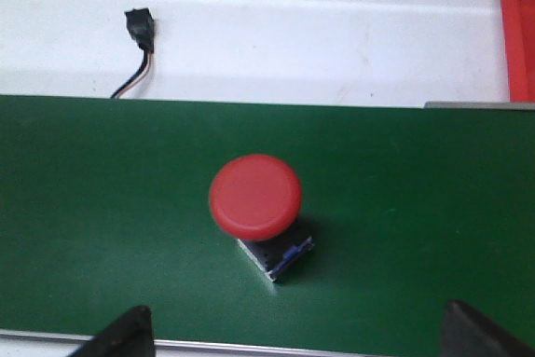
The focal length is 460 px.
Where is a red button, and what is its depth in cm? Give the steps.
Position in the image: (255, 195)
Endpoints: (210, 197), (301, 197)
Size in pixels = 301 - 210 = 91 px
True size ≈ 4.0 cm
Distance = focal length × true size / size in pixels = 460 × 4.0 / 91 = 20.2 cm
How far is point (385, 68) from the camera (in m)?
0.380
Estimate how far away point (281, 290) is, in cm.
24.7
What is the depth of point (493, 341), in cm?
9.1
